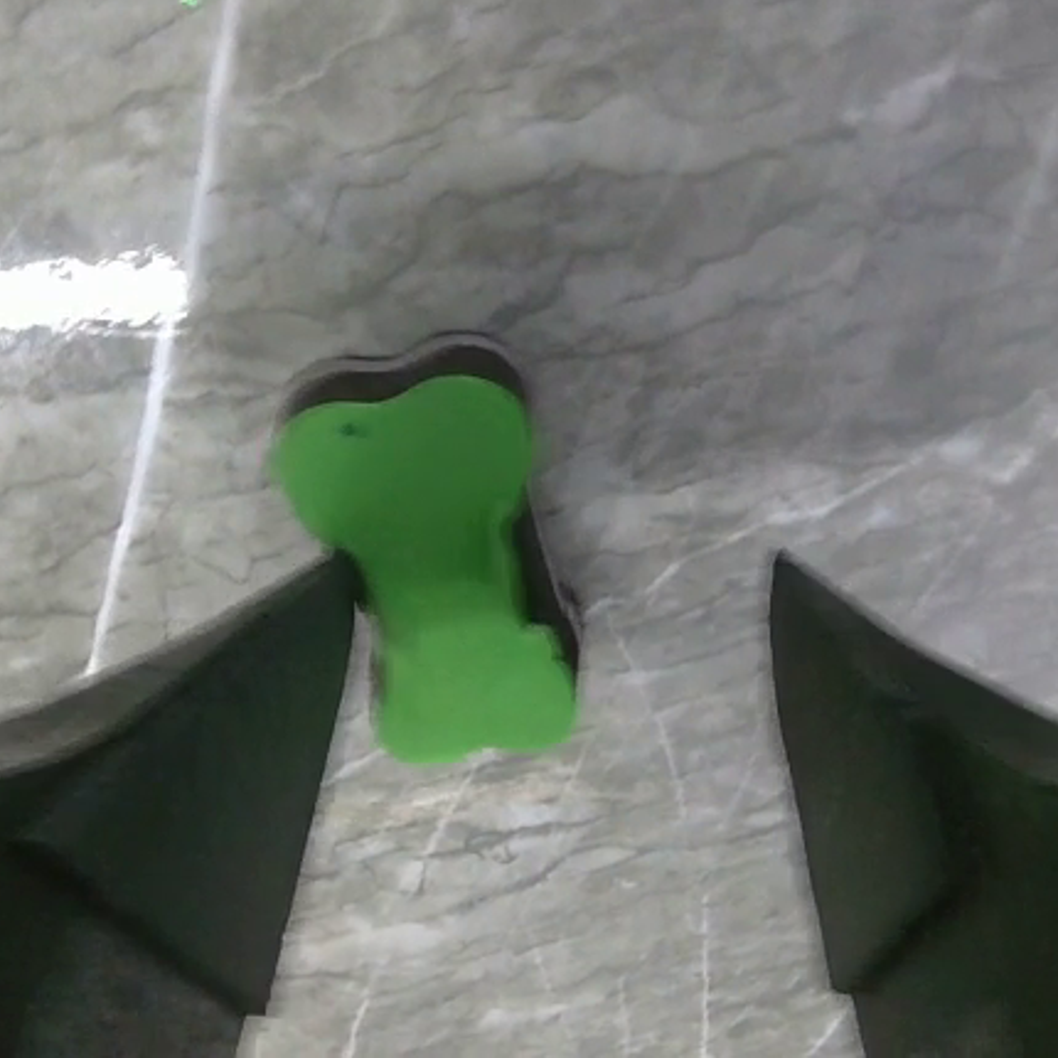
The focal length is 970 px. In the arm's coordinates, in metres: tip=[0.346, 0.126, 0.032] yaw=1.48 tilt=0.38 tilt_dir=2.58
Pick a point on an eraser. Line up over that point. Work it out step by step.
Eraser: at (429, 564)
Where the gripper would land: (555, 582)
Error right in the picture ≈ -0.018 m
Error up in the picture ≈ 0.011 m
Picture right, in the arm's axes = (cos(yaw), sin(yaw)) = (cos(1.48), sin(1.48)) = (0.091, 0.996)
Picture up, in the arm's axes = (-sin(yaw), cos(yaw)) = (-0.996, 0.091)
Move = error right * picture right + error up * picture up = -0.018 * (0.091, 0.996) + 0.011 * (-0.996, 0.091) = (-0.013, -0.017) m
New position = tip + move = (0.346, 0.126) + (-0.013, -0.017) = (0.333, 0.109) m
Length of the move = sqrt((-0.013)^2 + (-0.017)^2) = 0.021 m
Lined up to begin with (within 0.02 m)? 0.021 >= 0.02, so no
